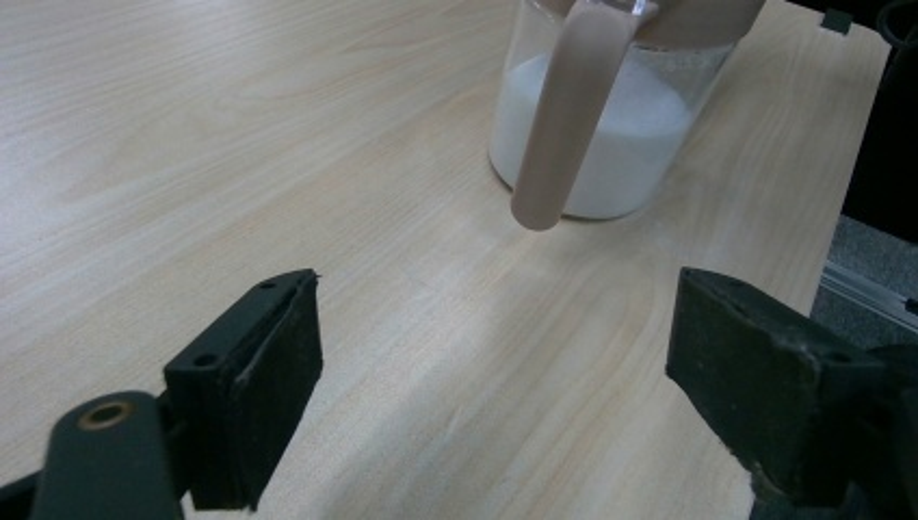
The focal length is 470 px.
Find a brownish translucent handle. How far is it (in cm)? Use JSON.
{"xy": [598, 33], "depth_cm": 11.9}
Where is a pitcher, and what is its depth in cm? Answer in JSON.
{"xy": [613, 61], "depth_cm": 12.1}
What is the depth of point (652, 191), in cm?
20.4
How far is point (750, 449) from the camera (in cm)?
7.4
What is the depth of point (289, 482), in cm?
12.2
